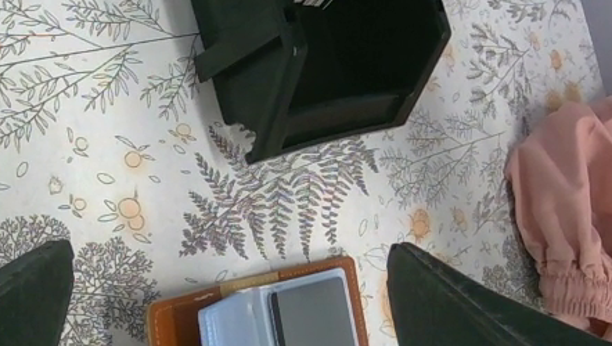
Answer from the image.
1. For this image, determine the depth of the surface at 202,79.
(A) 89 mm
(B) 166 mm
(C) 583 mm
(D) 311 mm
D
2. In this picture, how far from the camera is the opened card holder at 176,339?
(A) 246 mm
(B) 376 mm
A
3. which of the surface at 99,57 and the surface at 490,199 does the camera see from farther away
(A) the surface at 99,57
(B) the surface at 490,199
B
